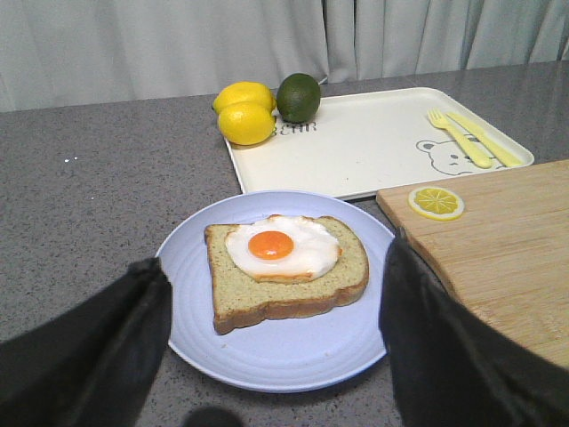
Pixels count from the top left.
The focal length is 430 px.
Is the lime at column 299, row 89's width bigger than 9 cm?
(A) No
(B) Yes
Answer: (A) No
